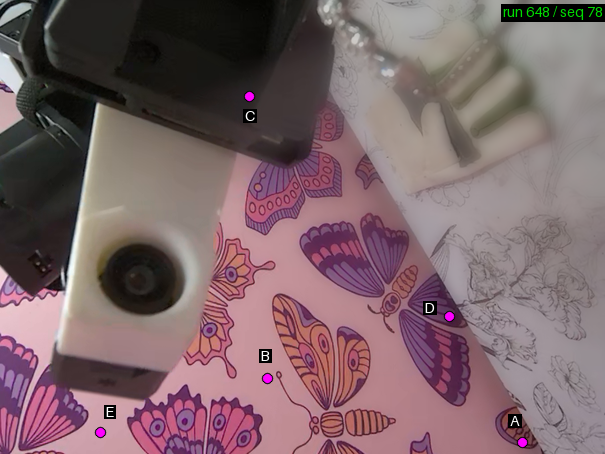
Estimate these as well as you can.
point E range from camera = 0.569 m
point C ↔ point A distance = 0.732 m
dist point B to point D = 0.295 m
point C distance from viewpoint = 0.146 m
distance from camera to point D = 0.717 m
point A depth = 0.701 m
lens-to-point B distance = 0.633 m
